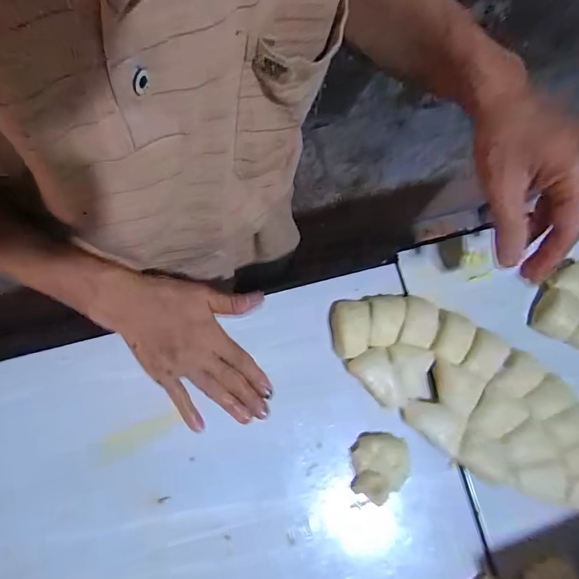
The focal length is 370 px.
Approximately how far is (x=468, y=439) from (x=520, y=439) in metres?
0.042

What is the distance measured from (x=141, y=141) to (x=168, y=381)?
20.0 centimetres

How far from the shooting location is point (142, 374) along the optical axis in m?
0.427

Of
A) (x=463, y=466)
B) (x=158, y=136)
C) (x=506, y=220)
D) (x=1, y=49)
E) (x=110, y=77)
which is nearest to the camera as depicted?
(x=1, y=49)

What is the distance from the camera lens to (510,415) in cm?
36.2

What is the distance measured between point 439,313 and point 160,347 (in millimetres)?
267

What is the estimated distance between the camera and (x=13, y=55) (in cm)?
18.4

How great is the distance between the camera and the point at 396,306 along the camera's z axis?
37.7cm

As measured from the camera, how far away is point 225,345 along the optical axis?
34.2 centimetres

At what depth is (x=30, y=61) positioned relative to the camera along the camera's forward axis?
0.190 meters

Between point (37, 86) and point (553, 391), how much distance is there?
45.7cm

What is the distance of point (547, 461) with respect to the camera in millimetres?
350

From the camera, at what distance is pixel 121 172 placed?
0.886 feet

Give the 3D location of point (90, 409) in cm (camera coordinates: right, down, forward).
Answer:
(-22.7, 13.7, 38.1)

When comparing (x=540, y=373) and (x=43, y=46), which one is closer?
(x=43, y=46)

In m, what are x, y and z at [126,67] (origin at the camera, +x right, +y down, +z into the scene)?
(-0.093, -0.121, 0.218)

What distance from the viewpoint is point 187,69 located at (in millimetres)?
243

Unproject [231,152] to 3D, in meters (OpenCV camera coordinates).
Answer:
(-0.053, -0.111, 0.331)

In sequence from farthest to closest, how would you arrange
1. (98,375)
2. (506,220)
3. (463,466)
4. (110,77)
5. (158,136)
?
(98,375) → (463,466) → (506,220) → (158,136) → (110,77)

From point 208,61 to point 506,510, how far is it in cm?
58.4

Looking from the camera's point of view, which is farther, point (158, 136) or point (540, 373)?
point (540, 373)

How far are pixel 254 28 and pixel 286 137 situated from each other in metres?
0.104
